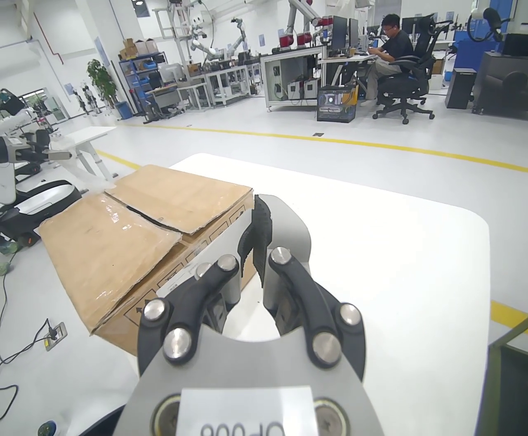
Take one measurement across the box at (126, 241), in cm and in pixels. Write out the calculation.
Physical size ≈ 25.2 cm
Edge pixels: (74, 307), (181, 172)
Size in the image = √((181 − 74)² + (307 − 172)²) = 172 px
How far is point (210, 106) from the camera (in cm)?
481.1
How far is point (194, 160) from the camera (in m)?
0.87
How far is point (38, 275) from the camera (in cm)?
135.3
